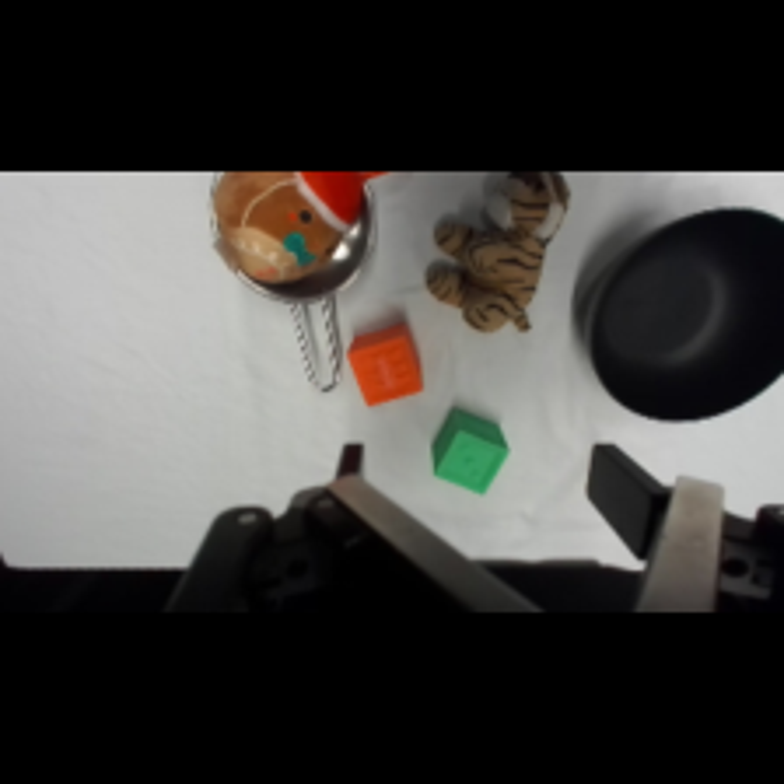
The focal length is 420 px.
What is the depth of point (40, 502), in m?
0.513
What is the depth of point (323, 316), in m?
0.416
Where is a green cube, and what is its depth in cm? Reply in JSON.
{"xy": [470, 449], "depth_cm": 40.7}
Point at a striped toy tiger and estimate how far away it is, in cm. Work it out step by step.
Position in the image: (495, 264)
Edge pixels: (434, 228), (545, 261)
Apparent size = √((545 - 434)² + (261 - 228)²) = 116 px
Physical size ≈ 9.8 cm
Depth = focal length · physical size / apparent size = 420 · 9.8 / 116 = 35.5 cm
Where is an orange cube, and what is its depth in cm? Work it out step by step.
Position in the image: (386, 369)
Edge pixels: (356, 373), (417, 358)
Apparent size = √((417 - 356)² + (373 - 358)²) = 63 px
Physical size ≈ 5.7 cm
Depth = focal length · physical size / apparent size = 420 · 5.7 / 63 = 38.0 cm
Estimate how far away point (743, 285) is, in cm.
37.5
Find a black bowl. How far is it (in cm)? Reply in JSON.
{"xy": [687, 316], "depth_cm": 39.7}
